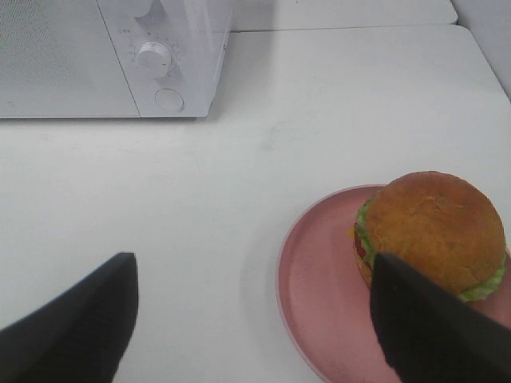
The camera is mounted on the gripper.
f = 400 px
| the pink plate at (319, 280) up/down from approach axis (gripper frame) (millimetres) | down 152 |
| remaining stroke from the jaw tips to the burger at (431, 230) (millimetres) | 152 |
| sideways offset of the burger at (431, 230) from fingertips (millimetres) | right 130 |
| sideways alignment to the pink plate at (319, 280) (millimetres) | right 64 |
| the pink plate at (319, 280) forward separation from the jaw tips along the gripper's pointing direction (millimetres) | 211 |
